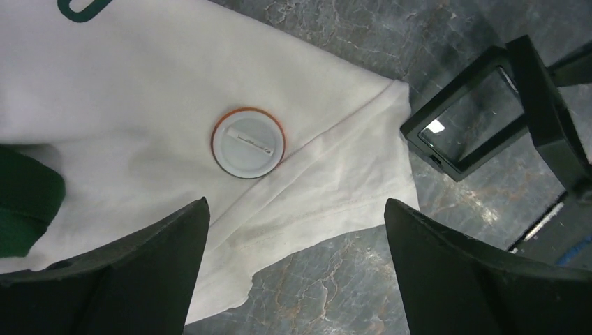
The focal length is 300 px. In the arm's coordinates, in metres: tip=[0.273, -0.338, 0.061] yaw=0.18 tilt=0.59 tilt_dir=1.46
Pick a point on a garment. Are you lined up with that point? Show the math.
Garment: at (122, 83)
Going straight down, the gripper lands at: (283, 173)
Error right in the picture ≈ -0.084 m
Error up in the picture ≈ 0.058 m
Picture right, in the arm's axes = (cos(yaw), sin(yaw)) = (cos(0.18), sin(0.18)) = (0.984, 0.179)
Picture up, in the arm's axes = (-sin(yaw), cos(yaw)) = (-0.179, 0.984)
Move = error right × picture right + error up × picture up = -0.084 × (0.984, 0.179) + 0.058 × (-0.179, 0.984) = (-0.093, 0.042) m
Goal = tip + move = (0.273, -0.338) + (-0.093, 0.042) = (0.180, -0.296) m
Distance to move = √((-0.093)² + 0.042²) = 0.102 m
Lined up (within 0.02 m)? 0.102 ≥ 0.02, so no
